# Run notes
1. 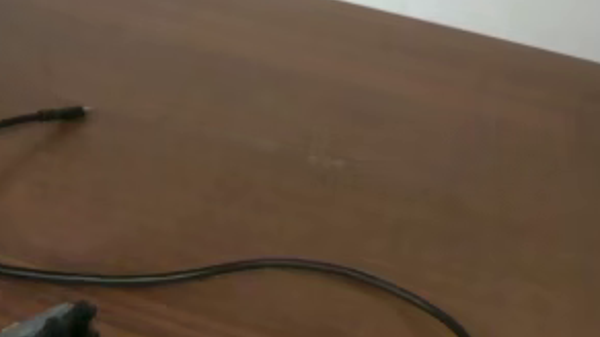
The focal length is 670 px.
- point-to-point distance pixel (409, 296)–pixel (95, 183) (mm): 179
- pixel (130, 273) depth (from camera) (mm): 335
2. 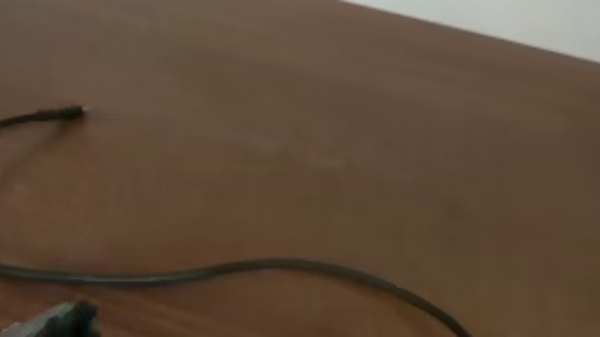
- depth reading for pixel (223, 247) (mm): 352
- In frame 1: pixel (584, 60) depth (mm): 580
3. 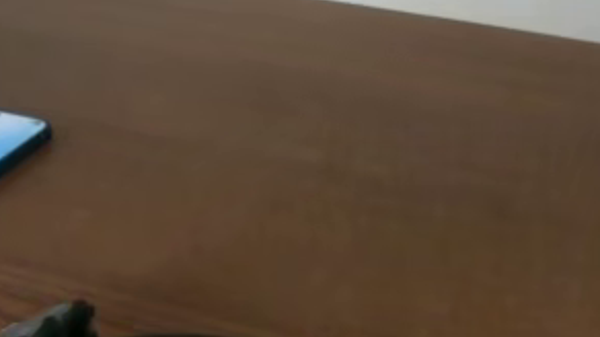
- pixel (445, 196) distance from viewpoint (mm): 395
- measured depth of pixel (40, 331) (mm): 90
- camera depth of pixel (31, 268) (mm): 353
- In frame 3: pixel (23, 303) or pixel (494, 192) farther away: pixel (494, 192)
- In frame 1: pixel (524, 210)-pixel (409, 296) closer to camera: pixel (409, 296)
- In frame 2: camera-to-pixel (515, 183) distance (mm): 418
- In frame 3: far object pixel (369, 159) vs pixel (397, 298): pixel (369, 159)
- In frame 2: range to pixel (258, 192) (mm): 388
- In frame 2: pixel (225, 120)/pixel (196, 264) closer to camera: pixel (196, 264)
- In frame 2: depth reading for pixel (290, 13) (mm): 587
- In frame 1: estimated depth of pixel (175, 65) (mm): 497
